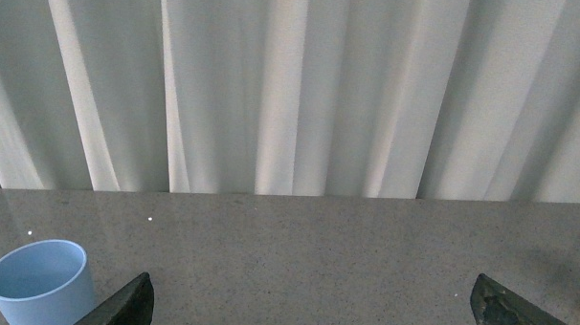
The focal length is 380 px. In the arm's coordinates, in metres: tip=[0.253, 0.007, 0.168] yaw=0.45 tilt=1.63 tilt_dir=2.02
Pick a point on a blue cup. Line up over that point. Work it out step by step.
Blue cup: pixel (40, 283)
Spot straight below the gripper: below the image
Error right in the image ≈ -0.235 m
Error up in the image ≈ 0.220 m
Image right, in the arm's axes = (cos(yaw), sin(yaw)) = (cos(0.45), sin(0.45)) = (0.900, 0.435)
Image up, in the arm's axes = (-sin(yaw), cos(yaw)) = (-0.435, 0.900)
Move = error right × image right + error up × image up = -0.235 × (0.900, 0.435) + 0.220 × (-0.435, 0.900) = (-0.307, 0.096) m
Goal = tip + move = (0.253, 0.007) + (-0.307, 0.096) = (-0.054, 0.103) m
Distance to move = √((-0.307)² + 0.096²) = 0.322 m
Lined up before the move (within 0.02 m)? 0.322 ≥ 0.02, so no
